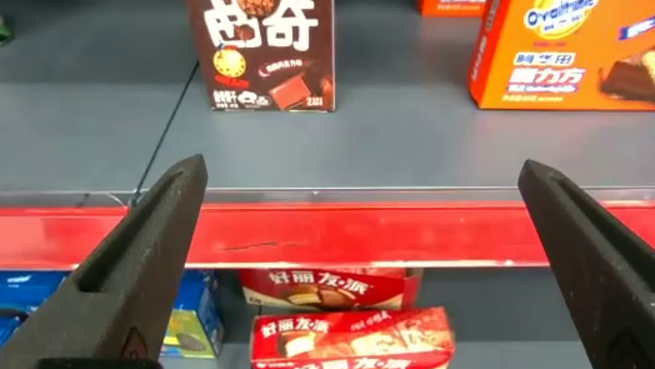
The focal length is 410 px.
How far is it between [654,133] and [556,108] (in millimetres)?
63

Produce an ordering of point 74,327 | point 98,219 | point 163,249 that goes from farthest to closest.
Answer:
point 98,219 → point 163,249 → point 74,327

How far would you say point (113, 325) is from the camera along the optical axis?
2.80 inches

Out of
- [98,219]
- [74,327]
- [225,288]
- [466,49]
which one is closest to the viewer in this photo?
[74,327]

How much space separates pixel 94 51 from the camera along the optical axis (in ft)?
1.217

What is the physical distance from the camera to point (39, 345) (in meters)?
0.066

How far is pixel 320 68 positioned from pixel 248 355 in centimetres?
44.5

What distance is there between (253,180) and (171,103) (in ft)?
0.386

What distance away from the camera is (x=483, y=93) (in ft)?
0.940

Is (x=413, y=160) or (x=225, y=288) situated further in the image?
(x=225, y=288)

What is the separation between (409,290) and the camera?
558mm

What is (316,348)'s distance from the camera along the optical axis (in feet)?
1.575

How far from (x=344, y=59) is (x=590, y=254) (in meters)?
0.305

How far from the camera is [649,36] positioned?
0.252m

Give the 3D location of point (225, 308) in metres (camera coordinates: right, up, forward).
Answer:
(-0.151, -0.183, 0.615)

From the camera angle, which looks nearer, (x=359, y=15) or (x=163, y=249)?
(x=163, y=249)

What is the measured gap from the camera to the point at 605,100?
0.283 m

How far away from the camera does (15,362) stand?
0.210 ft

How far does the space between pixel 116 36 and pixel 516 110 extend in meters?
0.361

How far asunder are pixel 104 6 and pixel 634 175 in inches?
19.61

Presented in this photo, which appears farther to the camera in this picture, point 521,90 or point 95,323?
point 521,90

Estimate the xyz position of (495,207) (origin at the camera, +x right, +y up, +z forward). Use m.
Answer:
(0.095, -0.012, 0.230)

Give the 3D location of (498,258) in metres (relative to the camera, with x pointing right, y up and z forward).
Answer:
(0.101, -0.043, 0.242)
